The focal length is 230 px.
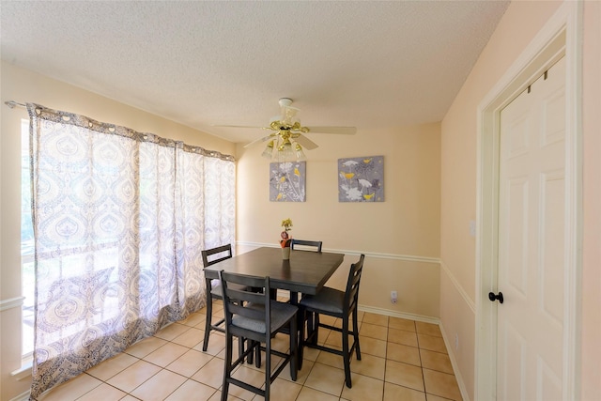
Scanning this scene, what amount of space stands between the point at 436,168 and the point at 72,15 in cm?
331

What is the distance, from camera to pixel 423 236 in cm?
288

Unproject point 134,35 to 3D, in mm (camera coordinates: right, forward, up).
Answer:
(-977, 1366, 975)

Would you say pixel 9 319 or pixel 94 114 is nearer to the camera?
pixel 9 319

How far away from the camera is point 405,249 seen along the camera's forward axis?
9.72 feet

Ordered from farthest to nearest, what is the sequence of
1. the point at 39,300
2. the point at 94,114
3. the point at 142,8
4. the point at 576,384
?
the point at 94,114 → the point at 39,300 → the point at 142,8 → the point at 576,384

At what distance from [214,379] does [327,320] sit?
145 centimetres

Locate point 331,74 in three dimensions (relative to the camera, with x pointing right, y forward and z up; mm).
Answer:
(233, 1770, 961)

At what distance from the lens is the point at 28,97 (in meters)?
1.75

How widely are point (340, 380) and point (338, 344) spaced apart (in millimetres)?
501

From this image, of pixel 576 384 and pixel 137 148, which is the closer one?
pixel 576 384

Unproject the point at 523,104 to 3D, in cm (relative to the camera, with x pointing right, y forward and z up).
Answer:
(112, 116, 48)

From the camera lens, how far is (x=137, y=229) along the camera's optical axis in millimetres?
2406

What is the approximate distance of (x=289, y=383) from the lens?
6.22 ft

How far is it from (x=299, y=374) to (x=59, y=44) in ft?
9.72

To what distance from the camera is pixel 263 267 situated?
2.19 metres

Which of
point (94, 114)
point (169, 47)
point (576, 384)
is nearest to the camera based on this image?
point (576, 384)

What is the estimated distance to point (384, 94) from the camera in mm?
2096

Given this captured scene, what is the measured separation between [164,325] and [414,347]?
278 cm

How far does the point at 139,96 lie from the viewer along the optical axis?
220 centimetres

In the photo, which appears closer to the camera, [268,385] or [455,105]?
[268,385]

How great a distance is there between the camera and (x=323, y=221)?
11.0 feet
